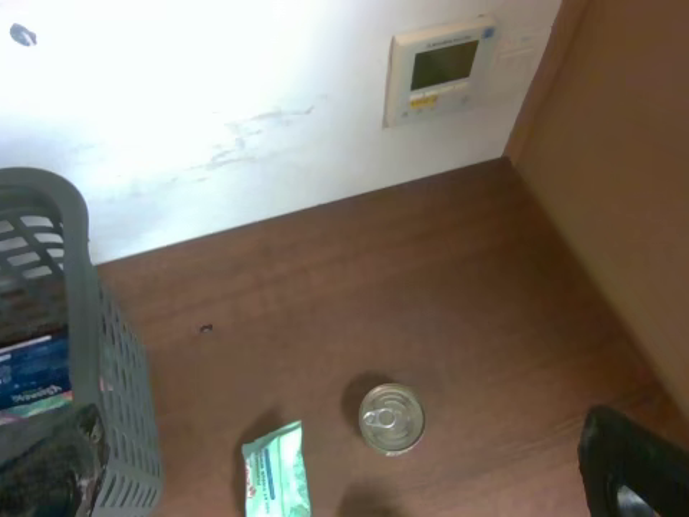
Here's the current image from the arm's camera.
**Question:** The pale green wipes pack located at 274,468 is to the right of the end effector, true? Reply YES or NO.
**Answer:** NO

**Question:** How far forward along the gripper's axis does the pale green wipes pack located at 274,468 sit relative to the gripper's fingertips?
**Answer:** approx. 0.277 m

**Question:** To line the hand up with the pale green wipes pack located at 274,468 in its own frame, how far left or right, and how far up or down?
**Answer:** 0.076 m left / 0.332 m down

